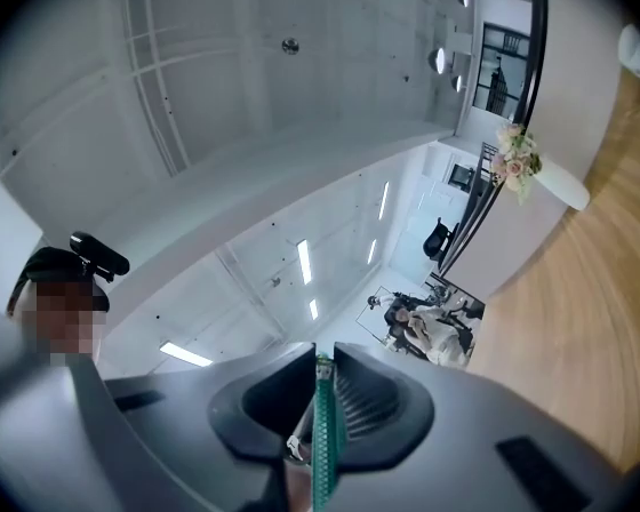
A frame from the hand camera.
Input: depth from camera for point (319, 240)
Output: 14.9ft
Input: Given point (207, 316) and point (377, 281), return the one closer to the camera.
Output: Point (207, 316)
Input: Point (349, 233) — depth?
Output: 18.0ft
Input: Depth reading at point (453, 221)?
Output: 14.0ft
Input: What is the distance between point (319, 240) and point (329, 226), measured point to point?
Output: 1.5ft
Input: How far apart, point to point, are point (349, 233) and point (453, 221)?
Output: 10.6ft
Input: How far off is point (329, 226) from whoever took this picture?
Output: 15.0ft
